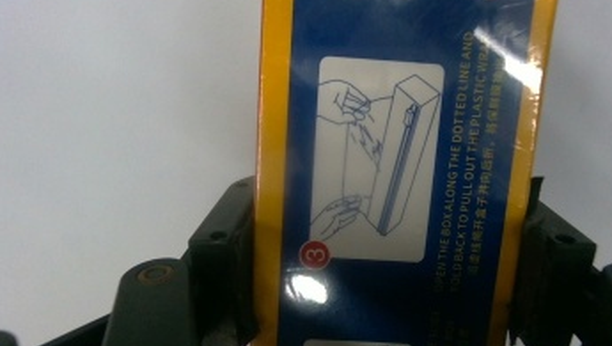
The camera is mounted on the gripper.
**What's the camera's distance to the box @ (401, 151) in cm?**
7.7cm

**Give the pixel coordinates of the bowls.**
I can't tell, because I don't see any bowls.

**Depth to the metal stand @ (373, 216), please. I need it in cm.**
No metal stand in view, so I can't say.

